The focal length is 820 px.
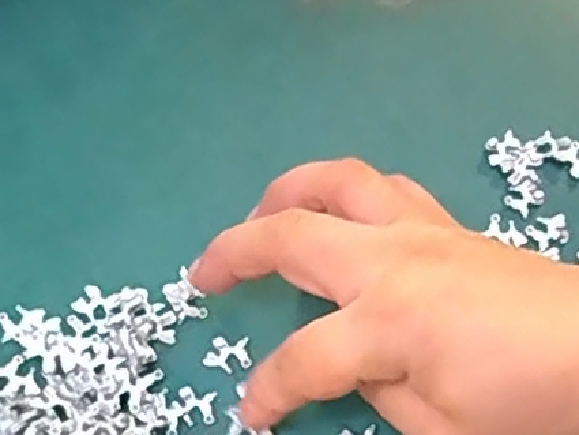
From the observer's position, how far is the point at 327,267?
0.24 m

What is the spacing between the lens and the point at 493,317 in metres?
0.22

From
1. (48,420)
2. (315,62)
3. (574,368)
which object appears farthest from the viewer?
(315,62)

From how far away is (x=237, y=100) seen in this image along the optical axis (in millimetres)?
342

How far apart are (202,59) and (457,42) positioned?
0.11 m

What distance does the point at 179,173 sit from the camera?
0.33 m

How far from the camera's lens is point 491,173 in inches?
12.52

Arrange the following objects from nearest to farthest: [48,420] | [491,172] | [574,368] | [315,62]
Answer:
[574,368], [48,420], [491,172], [315,62]

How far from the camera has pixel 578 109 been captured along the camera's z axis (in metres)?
0.33

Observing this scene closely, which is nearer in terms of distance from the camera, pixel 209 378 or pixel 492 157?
pixel 209 378

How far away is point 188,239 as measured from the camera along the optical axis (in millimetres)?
310

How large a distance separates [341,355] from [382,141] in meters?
0.13

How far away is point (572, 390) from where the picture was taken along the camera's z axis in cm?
21.4

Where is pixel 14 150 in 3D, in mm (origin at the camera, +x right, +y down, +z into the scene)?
(-109, -26, 336)

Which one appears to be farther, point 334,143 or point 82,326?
point 334,143

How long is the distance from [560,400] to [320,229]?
3.30 inches

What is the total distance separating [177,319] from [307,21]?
0.476 feet

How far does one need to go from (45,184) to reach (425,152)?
15.0cm

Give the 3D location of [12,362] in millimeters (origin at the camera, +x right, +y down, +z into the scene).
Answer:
(-96, 50, 289)

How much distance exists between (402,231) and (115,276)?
0.12 metres

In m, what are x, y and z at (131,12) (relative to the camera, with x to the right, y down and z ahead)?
(-0.068, -0.088, 0.365)

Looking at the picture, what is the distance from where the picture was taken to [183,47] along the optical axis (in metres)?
0.36
